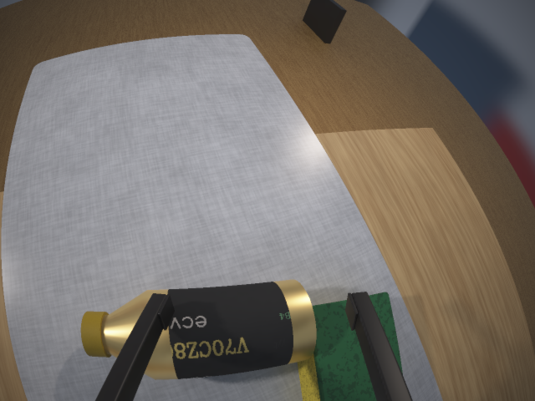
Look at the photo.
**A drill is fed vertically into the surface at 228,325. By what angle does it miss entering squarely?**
5 degrees

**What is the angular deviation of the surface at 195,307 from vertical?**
60 degrees

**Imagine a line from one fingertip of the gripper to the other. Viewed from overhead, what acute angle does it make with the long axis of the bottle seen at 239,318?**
9 degrees

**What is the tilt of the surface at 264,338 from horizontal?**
15 degrees

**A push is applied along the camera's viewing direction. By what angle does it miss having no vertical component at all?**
57 degrees

